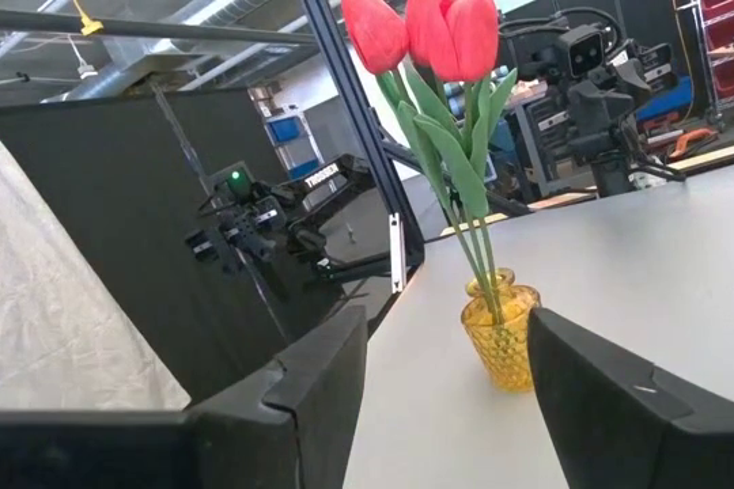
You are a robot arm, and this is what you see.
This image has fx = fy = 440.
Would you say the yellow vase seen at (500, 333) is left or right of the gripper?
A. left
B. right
B
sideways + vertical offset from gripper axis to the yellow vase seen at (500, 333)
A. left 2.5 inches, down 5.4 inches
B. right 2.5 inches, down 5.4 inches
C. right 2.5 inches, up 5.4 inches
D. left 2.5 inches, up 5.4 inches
B
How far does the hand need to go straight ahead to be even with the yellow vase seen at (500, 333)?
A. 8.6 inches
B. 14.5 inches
A
